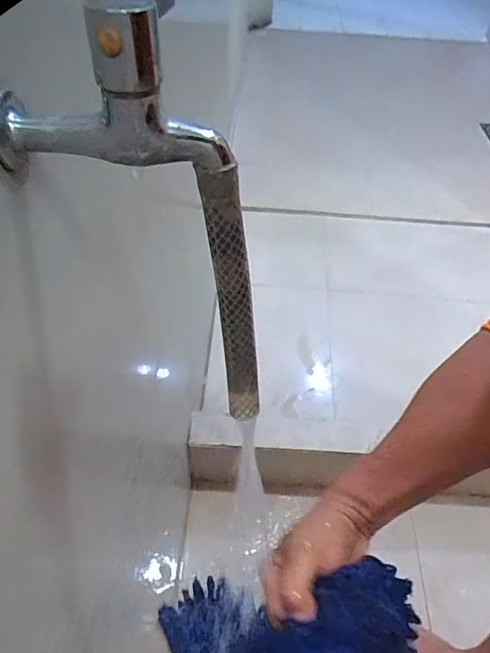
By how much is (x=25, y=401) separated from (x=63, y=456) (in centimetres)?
14.6

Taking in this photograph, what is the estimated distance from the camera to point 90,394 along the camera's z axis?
1023 millimetres

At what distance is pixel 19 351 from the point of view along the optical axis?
2.990 ft

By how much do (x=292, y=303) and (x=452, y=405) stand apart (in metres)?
1.24

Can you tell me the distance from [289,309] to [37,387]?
2.933 ft

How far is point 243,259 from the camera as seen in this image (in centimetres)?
27.2

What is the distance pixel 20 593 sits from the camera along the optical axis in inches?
36.52

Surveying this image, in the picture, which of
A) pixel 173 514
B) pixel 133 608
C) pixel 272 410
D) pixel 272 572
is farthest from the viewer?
pixel 272 410

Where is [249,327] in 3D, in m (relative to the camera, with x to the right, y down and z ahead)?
(0.003, 0.001, 0.298)

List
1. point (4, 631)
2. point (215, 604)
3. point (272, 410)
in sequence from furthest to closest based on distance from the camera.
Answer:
point (272, 410)
point (4, 631)
point (215, 604)

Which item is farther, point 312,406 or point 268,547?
point 312,406

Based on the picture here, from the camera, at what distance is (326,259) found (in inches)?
66.03

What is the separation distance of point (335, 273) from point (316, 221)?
7.85 inches

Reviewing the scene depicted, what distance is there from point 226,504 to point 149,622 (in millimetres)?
276

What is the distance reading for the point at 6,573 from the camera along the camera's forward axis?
93.0 centimetres

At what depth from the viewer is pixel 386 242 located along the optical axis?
5.687 ft

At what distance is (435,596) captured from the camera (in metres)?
1.01

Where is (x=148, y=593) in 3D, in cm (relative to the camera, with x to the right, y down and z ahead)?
(-20.1, 55.7, 101.8)

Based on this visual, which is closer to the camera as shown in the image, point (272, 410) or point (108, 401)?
point (108, 401)

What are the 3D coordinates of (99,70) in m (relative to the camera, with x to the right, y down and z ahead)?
(-0.061, -0.108, 0.204)

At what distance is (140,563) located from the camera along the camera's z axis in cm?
104.7

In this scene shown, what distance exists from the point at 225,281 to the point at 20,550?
91.8 cm
